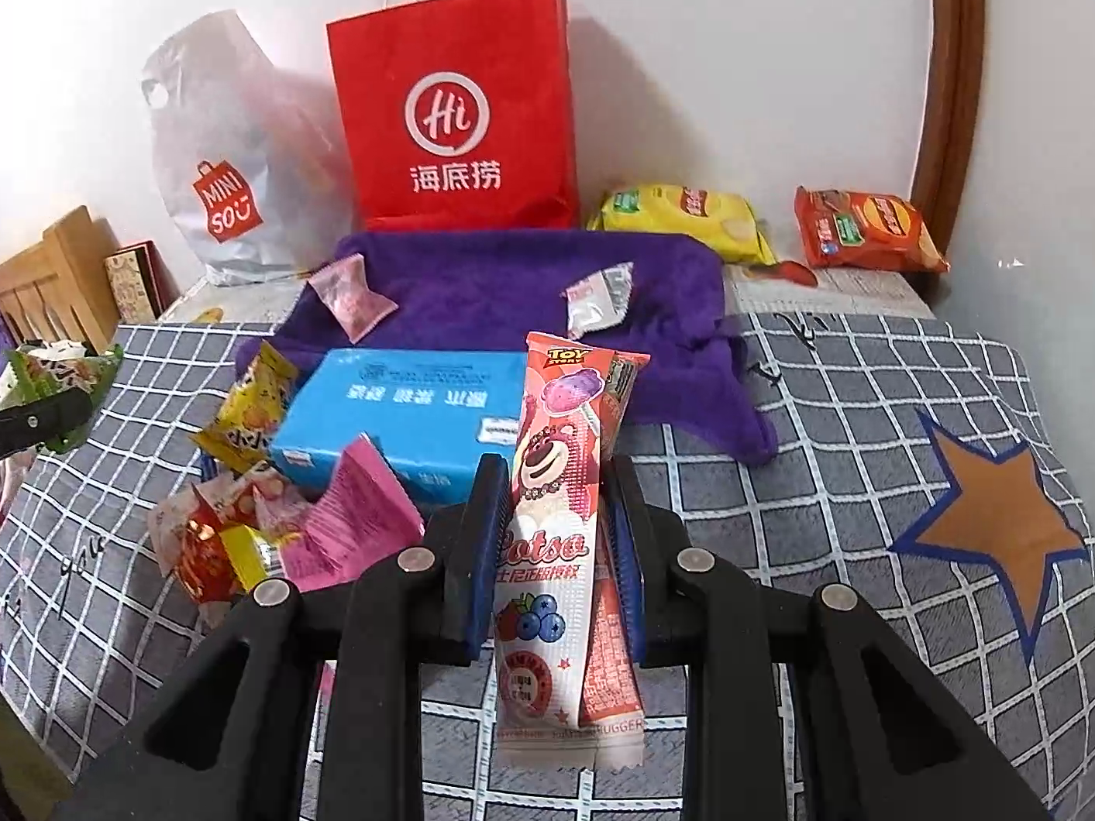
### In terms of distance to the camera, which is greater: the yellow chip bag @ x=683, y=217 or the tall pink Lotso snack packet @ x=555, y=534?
yellow chip bag

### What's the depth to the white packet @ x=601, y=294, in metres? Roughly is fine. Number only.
0.37

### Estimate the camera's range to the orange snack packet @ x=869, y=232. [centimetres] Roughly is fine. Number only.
45

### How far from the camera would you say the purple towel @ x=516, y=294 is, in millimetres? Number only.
422

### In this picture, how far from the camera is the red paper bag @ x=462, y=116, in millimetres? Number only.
409

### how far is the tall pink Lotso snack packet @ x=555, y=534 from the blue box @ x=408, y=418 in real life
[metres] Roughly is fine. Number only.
0.16

